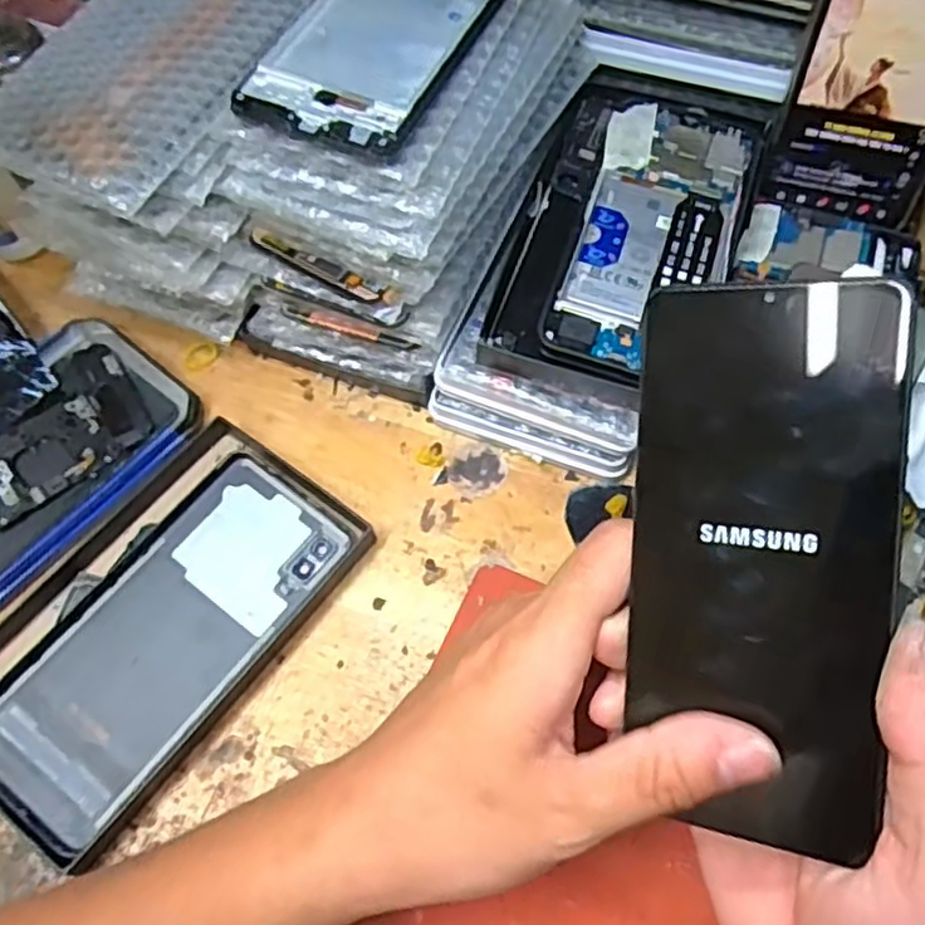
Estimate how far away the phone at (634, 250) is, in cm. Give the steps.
Opposite edges: (693, 108), (610, 367)
True size across the view ≈ 13.0 cm
Size in pixels = sqrt((693 - 610)^2 + (367 - 108)^2) = 272 px
Focal length ≈ 810 px
Depth = focal length * true size / size in pixels = 810 * 13.0 / 272 = 38.7 cm
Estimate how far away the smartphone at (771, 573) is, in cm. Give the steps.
Opposite edges: (782, 281), (748, 842)
True size across the view ≈ 16.3 cm
Size in pixels = sqrt((782 - 748)^2 + (842 - 281)^2) = 562 px
Depth = focal length * true size / size in pixels = 810 * 16.3 / 562 = 23.5 cm
